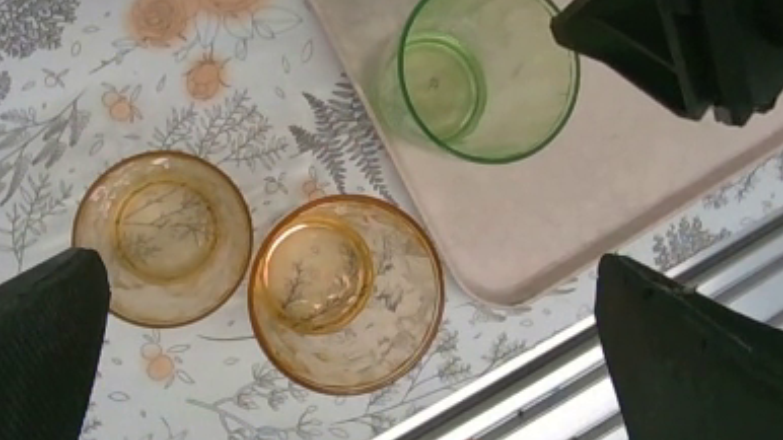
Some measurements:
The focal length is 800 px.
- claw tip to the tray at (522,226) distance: 30.7 cm
